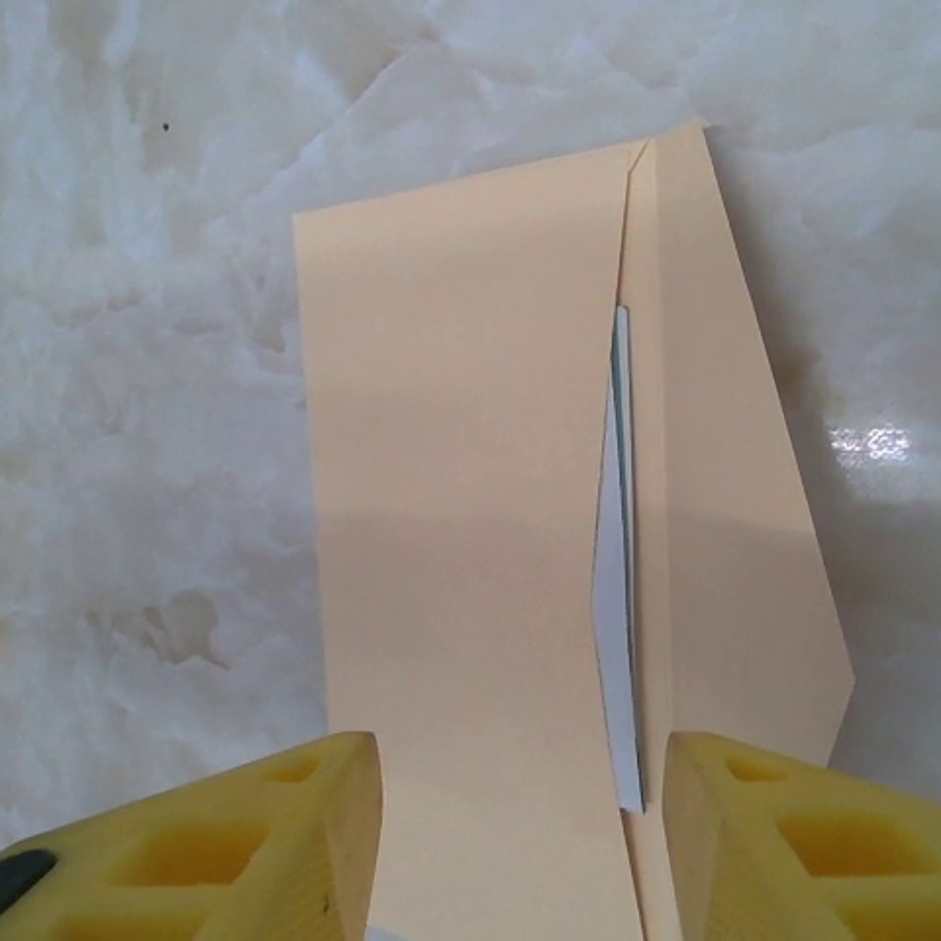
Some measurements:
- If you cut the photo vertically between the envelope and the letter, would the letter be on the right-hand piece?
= yes
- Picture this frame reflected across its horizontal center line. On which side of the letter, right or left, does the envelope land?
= left
